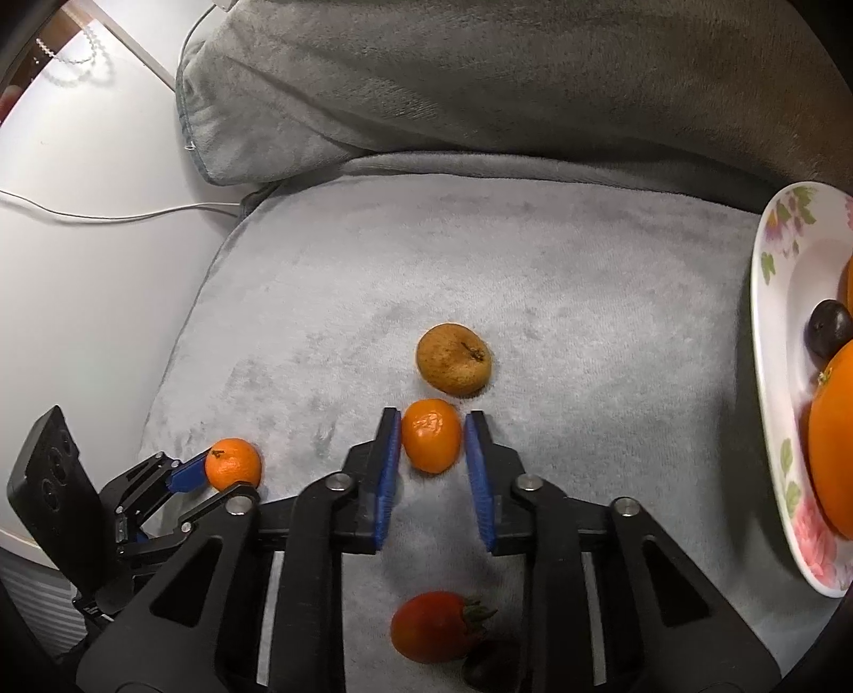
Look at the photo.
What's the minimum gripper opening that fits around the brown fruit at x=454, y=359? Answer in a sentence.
It measures about 3.0 centimeters.
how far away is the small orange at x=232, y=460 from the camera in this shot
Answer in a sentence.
It's roughly 15.3 centimeters from the lens.
